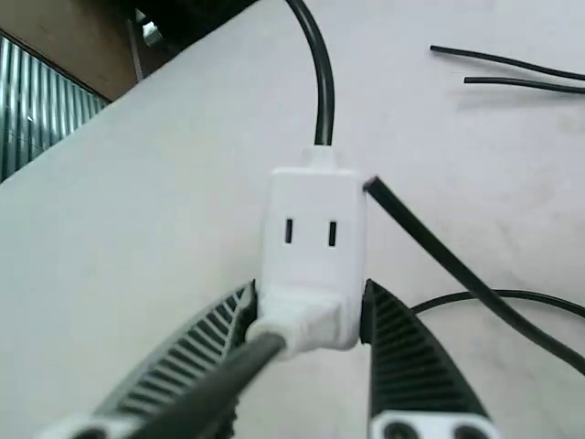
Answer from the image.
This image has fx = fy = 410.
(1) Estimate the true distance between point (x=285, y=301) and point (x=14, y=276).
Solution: 37.5 cm.
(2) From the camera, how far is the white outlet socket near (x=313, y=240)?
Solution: 10.6 cm.
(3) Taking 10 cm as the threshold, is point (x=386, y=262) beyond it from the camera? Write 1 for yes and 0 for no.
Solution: 1
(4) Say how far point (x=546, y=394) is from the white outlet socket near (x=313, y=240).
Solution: 15.0 cm.
